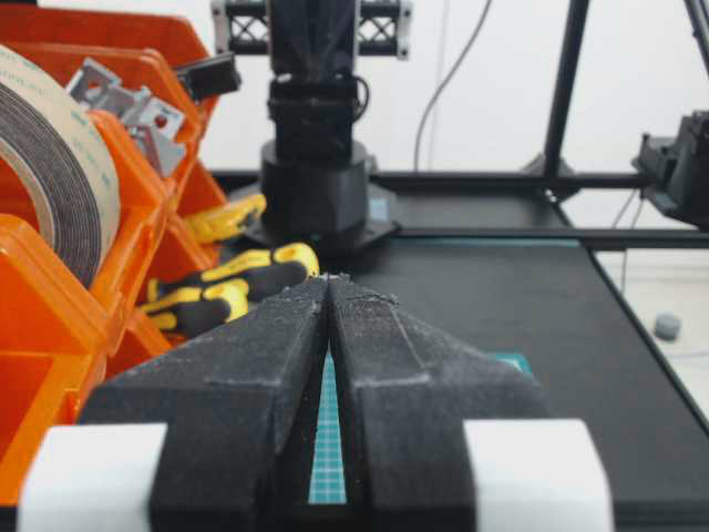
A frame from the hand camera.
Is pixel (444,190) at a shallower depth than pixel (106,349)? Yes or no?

no

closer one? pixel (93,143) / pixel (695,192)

The nearer one is pixel (93,143).

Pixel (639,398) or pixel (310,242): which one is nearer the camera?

pixel (639,398)

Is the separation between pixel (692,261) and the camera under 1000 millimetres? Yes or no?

no

